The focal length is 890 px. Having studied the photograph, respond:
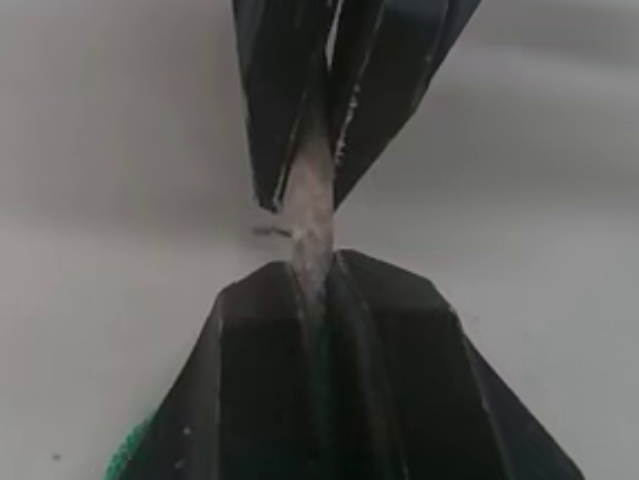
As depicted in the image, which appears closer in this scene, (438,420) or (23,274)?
(438,420)

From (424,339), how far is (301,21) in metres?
0.038

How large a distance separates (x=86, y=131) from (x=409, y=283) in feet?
0.192

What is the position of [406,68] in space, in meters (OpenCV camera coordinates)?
(0.009, -0.019, 0.098)

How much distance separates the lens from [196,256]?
0.377 ft

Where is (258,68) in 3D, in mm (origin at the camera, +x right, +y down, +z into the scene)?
(-7, -19, 96)

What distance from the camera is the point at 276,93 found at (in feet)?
0.321

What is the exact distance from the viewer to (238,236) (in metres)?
0.117

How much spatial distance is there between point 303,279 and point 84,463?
1.33 inches

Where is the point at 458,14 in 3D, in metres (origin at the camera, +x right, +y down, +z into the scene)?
(0.015, -0.025, 0.098)

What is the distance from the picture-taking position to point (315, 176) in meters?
0.103

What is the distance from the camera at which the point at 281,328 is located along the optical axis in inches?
3.15

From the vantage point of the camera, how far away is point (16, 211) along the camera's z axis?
0.115 meters

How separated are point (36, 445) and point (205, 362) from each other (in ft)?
0.119

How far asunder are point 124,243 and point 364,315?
46 millimetres

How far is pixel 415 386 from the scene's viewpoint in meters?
0.071

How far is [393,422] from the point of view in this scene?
68 millimetres

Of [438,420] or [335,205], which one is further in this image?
[335,205]

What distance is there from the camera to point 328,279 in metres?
0.093
